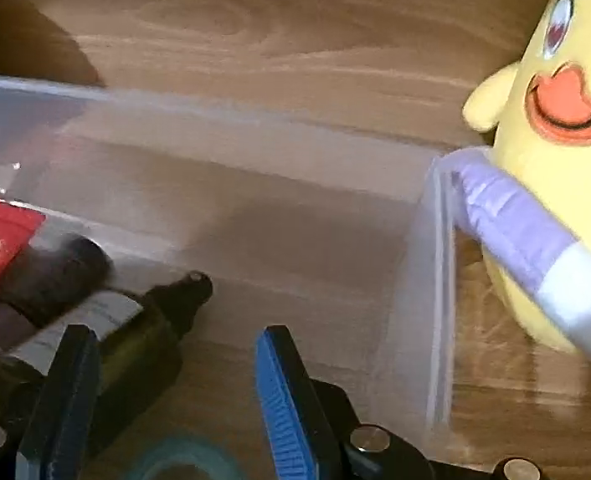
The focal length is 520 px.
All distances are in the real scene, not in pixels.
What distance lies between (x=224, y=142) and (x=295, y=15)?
11.7 centimetres

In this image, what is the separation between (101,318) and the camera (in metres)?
0.166

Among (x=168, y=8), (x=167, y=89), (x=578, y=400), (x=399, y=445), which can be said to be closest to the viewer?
(x=399, y=445)

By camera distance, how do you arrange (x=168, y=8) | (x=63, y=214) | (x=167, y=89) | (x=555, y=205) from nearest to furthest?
1. (x=555, y=205)
2. (x=63, y=214)
3. (x=168, y=8)
4. (x=167, y=89)

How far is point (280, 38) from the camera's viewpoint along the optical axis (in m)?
0.271

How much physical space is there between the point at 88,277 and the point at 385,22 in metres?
0.197

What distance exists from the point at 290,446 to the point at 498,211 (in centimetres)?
11.2

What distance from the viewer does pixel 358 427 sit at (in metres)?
0.088

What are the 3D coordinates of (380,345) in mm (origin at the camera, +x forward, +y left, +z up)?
(201, -35, -41)

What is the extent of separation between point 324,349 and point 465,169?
8.9 centimetres

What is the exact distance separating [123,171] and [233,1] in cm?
12.1

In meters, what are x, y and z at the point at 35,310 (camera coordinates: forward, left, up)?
(0.179, 0.098, -0.028)

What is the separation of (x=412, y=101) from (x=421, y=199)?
4.84 inches

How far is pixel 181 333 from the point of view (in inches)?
7.40

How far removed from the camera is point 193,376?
189mm

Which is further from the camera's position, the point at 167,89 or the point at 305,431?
the point at 167,89

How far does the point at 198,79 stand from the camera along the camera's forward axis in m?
0.292

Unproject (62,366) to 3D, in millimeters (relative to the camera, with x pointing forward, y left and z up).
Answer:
(94, 46, -26)

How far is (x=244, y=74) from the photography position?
288 mm

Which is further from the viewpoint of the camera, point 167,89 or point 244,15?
point 167,89

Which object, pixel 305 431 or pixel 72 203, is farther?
pixel 72 203

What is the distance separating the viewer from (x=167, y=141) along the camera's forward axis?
0.616 ft

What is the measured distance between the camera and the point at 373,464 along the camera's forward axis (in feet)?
0.255
